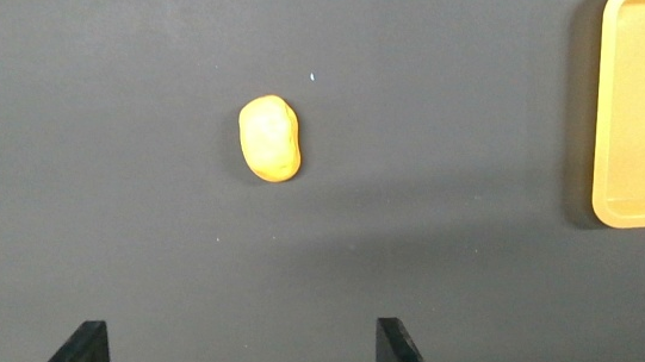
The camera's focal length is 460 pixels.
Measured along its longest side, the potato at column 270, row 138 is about 3.7 inches.
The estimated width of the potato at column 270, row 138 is 2.4 inches.
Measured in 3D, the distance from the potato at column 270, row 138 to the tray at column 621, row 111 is 15.2 inches.
